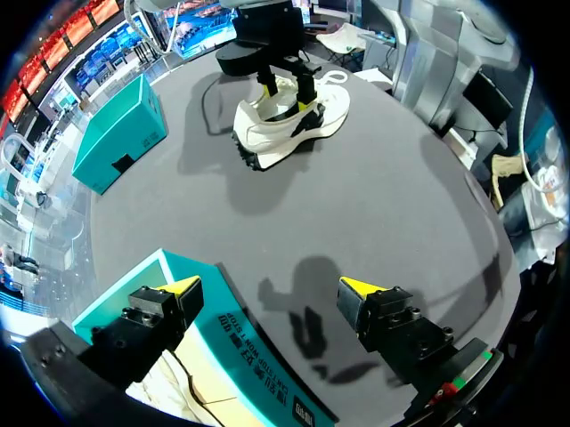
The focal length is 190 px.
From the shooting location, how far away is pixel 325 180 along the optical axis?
1.068ft

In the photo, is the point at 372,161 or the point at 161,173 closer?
the point at 372,161

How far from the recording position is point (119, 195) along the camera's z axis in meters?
0.379

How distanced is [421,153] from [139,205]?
0.669 metres

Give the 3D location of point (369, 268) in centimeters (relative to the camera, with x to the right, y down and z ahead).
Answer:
(14.0, 8.6, 26.2)

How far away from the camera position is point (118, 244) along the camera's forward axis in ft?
1.063

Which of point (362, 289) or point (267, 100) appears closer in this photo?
point (362, 289)

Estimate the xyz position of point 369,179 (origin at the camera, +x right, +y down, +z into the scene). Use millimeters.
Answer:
(166, -63, 318)

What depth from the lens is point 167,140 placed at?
0.423 meters

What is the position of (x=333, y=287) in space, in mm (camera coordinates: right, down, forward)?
(81, 112, 259)

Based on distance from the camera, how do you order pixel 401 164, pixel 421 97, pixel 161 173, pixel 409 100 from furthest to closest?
pixel 409 100
pixel 421 97
pixel 161 173
pixel 401 164

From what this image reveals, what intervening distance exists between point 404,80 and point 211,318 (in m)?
0.990

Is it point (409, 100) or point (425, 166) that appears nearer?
point (425, 166)

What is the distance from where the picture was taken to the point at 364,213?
29.6 cm

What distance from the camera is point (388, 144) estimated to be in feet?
1.125

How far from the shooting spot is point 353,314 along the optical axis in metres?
0.085

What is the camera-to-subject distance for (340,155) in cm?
34.3

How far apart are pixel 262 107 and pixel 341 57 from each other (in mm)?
2210

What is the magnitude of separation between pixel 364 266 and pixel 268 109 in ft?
1.007

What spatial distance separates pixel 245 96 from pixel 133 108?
30.8 cm

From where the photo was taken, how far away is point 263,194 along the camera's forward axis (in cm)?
32.8

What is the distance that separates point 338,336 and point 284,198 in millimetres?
243

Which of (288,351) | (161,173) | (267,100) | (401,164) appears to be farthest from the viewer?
(161,173)
